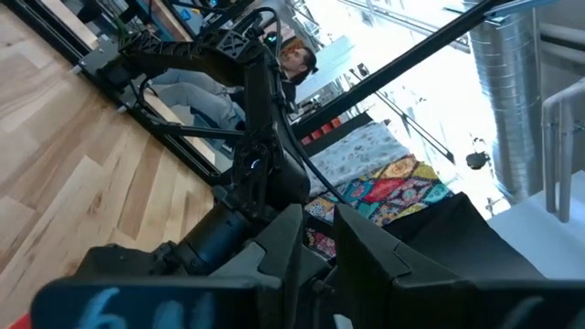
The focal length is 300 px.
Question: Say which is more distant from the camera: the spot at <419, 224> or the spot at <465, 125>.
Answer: the spot at <465, 125>

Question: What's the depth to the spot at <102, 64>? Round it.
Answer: approx. 0.63 m

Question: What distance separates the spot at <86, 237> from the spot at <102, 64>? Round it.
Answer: approx. 0.41 m

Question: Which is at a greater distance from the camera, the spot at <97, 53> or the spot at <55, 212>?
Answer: the spot at <97, 53>

